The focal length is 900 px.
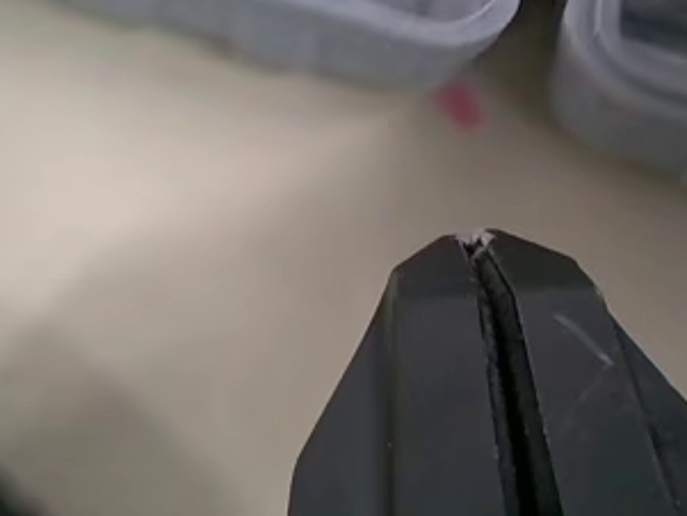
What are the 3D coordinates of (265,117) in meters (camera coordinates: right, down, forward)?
(-0.012, -0.022, 0.141)

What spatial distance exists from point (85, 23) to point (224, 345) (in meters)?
0.058

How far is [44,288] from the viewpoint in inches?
4.97

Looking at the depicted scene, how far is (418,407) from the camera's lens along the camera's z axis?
6.6 centimetres

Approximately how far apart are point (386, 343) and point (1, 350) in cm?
6.8

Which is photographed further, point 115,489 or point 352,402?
point 115,489

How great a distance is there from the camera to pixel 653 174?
148mm

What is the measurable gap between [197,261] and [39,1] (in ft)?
0.169

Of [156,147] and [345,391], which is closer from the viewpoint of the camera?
[345,391]

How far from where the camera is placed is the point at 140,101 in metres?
0.139

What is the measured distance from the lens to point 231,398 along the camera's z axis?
124mm

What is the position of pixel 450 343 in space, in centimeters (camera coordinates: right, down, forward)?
(0.9, 0.7, 7.1)

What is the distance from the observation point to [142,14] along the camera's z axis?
0.456 feet

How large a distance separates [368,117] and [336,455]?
86 mm

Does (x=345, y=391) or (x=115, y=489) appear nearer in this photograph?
(x=345, y=391)

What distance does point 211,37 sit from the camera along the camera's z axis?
143 millimetres

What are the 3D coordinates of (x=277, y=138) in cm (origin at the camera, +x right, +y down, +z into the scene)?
(-1.0, -1.9, 14.0)

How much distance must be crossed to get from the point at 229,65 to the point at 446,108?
36 millimetres

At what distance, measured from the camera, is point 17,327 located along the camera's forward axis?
124 millimetres

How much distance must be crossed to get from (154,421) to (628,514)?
0.250ft

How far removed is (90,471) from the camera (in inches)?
4.62
